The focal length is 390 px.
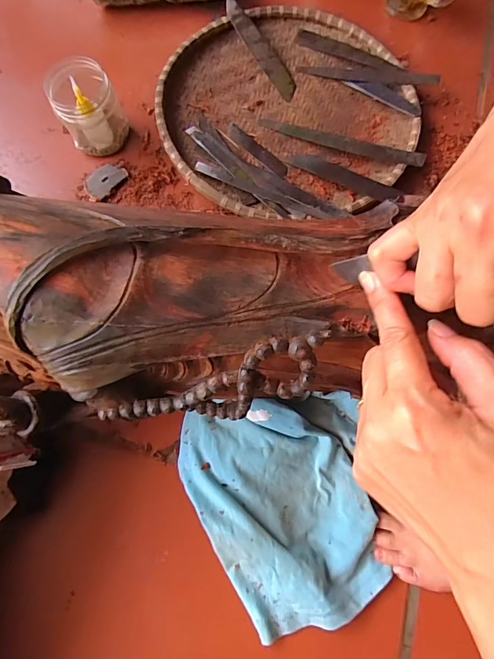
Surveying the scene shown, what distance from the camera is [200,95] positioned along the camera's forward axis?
0.54 m

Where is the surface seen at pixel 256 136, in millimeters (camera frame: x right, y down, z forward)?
(13, -260, 525)

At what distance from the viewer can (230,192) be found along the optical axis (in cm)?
49.2

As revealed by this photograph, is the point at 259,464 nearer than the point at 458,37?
Yes

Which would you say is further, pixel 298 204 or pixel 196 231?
pixel 298 204

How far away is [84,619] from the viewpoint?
38.7cm

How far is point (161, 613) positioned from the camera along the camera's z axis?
1.323 ft

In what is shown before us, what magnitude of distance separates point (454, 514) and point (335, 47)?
24.58 inches

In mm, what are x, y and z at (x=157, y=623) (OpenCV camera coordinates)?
(-92, 302, 400)

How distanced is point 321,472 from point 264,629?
0.15 meters

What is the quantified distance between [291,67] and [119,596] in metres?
0.69

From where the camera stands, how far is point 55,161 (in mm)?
514

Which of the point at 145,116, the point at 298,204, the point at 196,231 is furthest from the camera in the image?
the point at 145,116

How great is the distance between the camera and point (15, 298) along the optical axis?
0.671 ft

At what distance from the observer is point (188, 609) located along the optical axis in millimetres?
408

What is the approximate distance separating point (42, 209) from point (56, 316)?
0.07 meters

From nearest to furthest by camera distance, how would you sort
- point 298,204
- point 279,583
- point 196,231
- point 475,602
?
point 475,602
point 196,231
point 279,583
point 298,204

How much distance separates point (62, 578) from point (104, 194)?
16.97 inches

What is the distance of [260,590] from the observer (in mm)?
378

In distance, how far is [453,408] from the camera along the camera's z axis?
17.1 cm

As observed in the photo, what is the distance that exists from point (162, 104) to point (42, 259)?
1.280 feet

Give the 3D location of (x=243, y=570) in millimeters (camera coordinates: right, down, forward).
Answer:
(-3, 234, 379)
